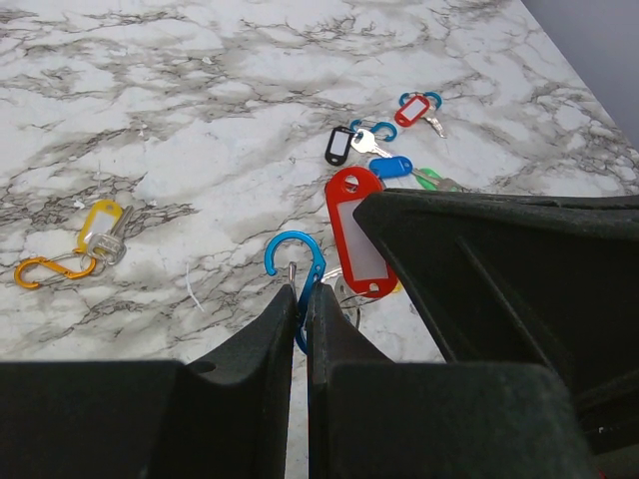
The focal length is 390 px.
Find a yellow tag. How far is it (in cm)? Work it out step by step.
Location: (105, 212)
Endpoints: (80, 248), (113, 201)
Apparent size = sqrt((113 - 80)^2 + (248 - 201)^2) = 57 px
Real size ≈ 4.5 cm
Distance from the camera = focal length * real size / apparent size = 390 * 4.5 / 57 = 30.8 cm
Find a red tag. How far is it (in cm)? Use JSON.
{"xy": [417, 105], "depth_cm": 44.0}
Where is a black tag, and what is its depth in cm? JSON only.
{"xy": [337, 149], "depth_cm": 39.0}
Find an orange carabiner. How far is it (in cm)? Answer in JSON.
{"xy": [30, 263], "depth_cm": 27.8}
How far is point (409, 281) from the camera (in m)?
0.127
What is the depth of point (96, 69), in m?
0.376
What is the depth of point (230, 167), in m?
0.358
